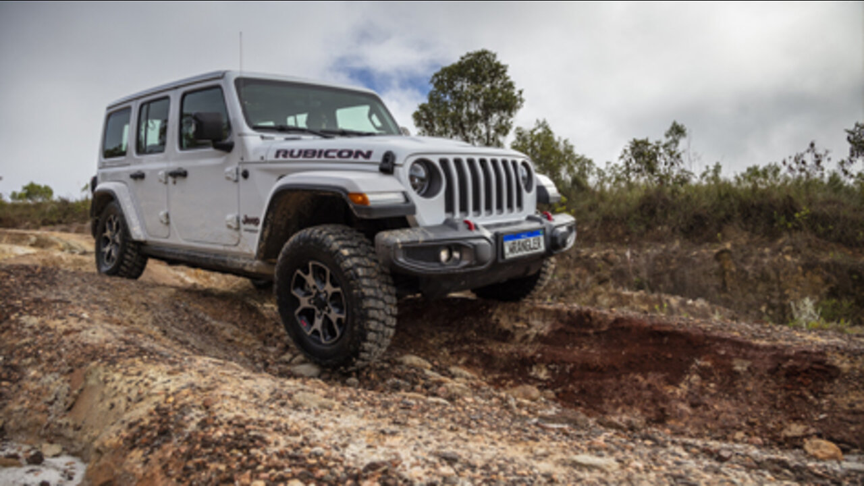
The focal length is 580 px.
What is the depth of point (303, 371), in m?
3.64
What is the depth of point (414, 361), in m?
3.79
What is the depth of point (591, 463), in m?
2.17
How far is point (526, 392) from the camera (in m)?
3.57
